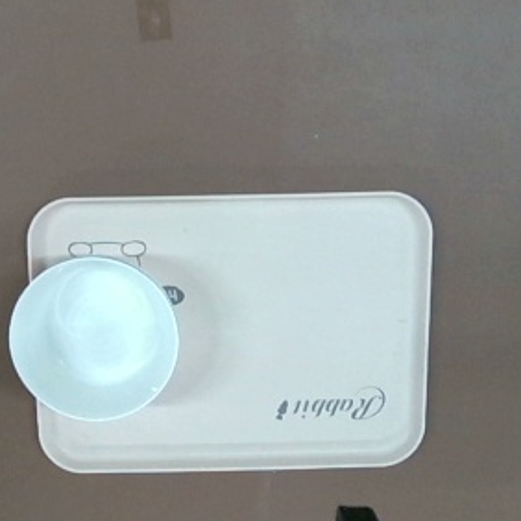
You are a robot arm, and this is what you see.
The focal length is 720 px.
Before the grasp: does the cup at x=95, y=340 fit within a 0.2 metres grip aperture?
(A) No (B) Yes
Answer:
(B) Yes
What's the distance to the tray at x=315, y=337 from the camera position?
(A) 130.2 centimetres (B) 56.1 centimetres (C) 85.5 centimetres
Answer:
(B) 56.1 centimetres
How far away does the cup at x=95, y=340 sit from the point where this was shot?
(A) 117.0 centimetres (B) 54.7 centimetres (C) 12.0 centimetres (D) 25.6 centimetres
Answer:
(B) 54.7 centimetres
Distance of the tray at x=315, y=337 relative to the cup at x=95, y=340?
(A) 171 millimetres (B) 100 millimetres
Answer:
(A) 171 millimetres
